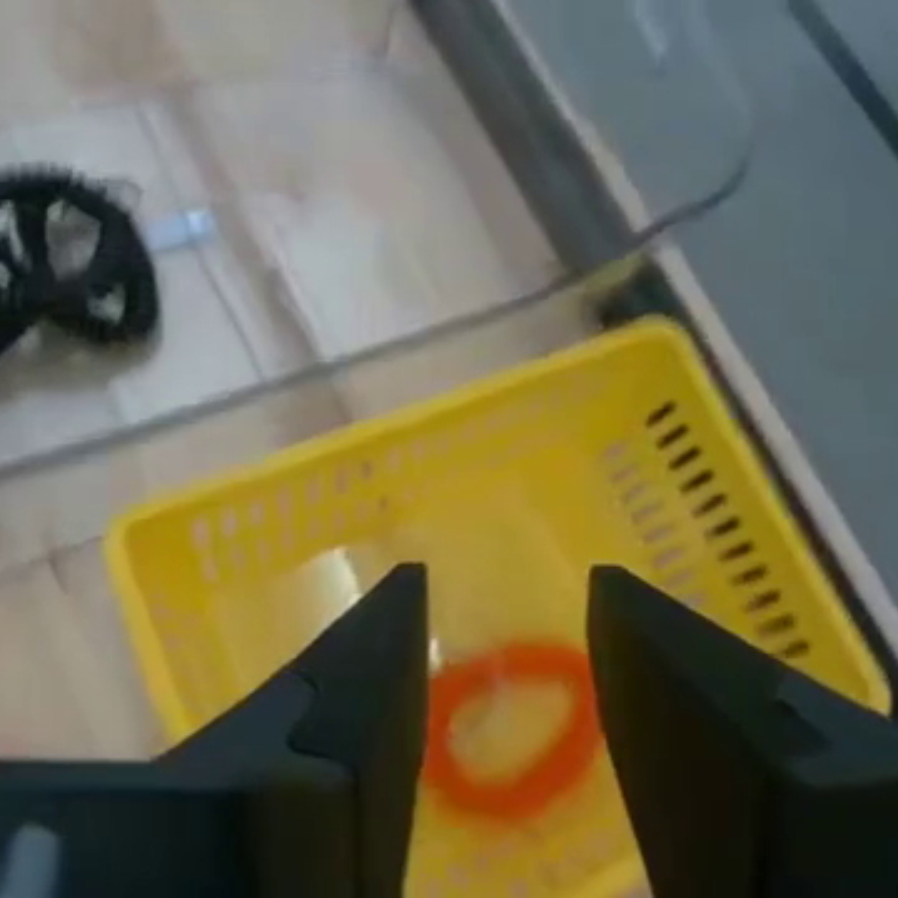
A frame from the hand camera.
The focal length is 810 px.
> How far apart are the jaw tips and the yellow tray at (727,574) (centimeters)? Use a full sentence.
From the end effector fingertips to the yellow tray at (727,574) it is 13.2 centimetres.
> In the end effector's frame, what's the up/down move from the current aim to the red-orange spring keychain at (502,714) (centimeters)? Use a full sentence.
For the arm to point straight at the red-orange spring keychain at (502,714), its up/down shift in the gripper's own frame is 9.0 centimetres down.
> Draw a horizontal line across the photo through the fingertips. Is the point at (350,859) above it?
No.
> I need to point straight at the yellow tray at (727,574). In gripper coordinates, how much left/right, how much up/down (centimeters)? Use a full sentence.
Aligning the claw with the yellow tray at (727,574) in the gripper frame takes 7.0 centimetres right and 5.3 centimetres down.
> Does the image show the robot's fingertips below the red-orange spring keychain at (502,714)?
No.
